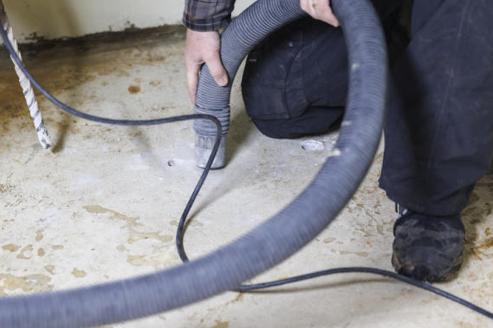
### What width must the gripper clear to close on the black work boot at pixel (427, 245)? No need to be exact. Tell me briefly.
My estimate is 0.1m.

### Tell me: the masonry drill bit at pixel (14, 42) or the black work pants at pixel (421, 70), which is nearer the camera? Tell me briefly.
It's the black work pants.

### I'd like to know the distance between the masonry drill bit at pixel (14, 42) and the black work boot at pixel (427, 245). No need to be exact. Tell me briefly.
It's about 0.9m.

